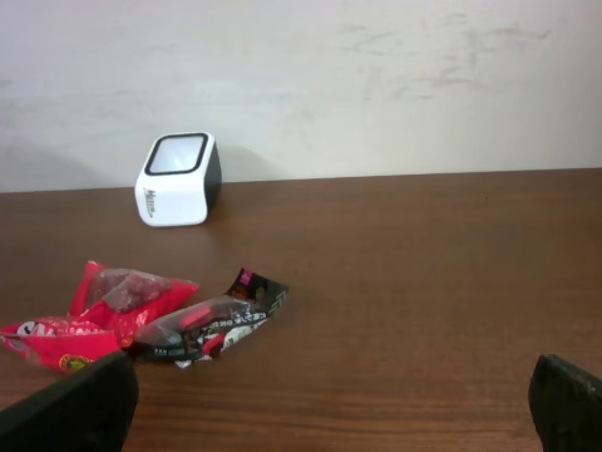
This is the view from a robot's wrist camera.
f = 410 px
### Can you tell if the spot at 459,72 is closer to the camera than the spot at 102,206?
Yes

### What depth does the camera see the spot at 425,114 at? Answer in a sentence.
The depth of the spot at 425,114 is 561 mm.

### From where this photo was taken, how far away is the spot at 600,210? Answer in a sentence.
The depth at the spot at 600,210 is 456 mm.

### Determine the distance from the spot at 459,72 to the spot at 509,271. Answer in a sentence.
distance from the spot at 459,72 to the spot at 509,271 is roughly 289 mm

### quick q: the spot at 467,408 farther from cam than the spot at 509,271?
No

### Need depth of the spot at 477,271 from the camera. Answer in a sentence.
Looking through the camera, the spot at 477,271 is about 386 mm away.

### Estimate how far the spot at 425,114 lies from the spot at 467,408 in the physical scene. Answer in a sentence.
In the real scene, the spot at 467,408 and the spot at 425,114 are separated by 413 mm, point to point.

